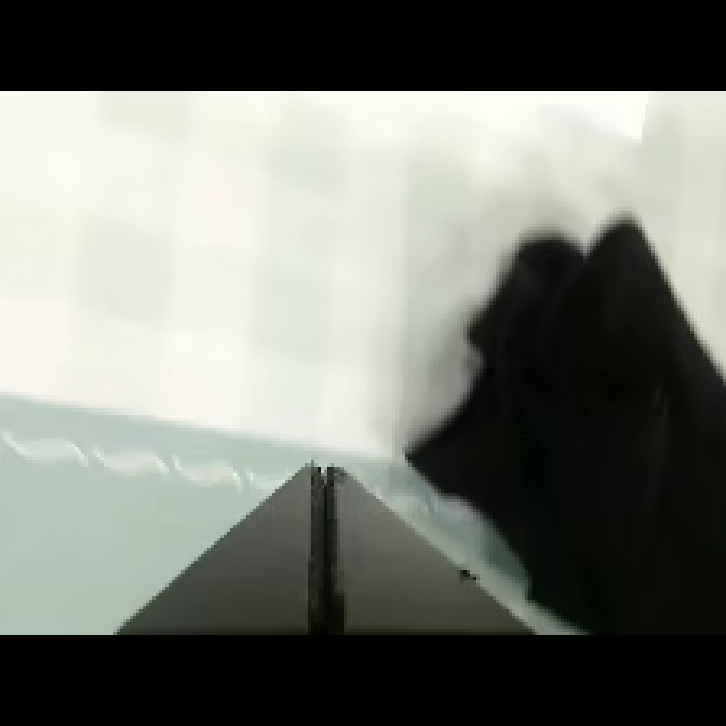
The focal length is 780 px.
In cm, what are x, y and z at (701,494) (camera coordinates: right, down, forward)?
(20.9, 6.9, 44.9)

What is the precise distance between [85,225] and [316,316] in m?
0.115

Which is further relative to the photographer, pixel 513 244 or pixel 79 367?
pixel 513 244

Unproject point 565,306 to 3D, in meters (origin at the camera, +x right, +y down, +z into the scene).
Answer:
(0.121, -0.037, 0.414)

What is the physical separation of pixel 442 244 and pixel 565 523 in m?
0.169

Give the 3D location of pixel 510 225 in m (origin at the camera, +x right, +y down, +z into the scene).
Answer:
(0.098, -0.085, 0.442)

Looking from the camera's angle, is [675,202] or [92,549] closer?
[92,549]

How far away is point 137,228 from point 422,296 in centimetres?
15.2

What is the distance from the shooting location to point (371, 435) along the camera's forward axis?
1.297ft

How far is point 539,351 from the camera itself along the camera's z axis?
16.54 inches

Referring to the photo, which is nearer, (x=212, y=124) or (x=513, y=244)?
(x=212, y=124)

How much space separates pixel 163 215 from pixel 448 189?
0.159 metres

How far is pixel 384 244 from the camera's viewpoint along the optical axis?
1.325 ft

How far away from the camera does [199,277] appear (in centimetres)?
35.8

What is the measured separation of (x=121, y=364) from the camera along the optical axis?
1.116 feet

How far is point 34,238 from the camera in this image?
0.326 metres

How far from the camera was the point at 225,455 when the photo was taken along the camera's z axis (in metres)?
0.360

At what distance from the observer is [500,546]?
42.9 centimetres

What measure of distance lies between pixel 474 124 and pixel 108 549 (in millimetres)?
293

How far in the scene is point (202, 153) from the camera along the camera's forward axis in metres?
0.361

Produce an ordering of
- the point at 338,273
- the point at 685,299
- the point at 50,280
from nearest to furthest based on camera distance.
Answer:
1. the point at 50,280
2. the point at 338,273
3. the point at 685,299

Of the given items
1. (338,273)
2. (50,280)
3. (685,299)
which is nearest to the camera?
(50,280)

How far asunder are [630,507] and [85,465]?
290mm
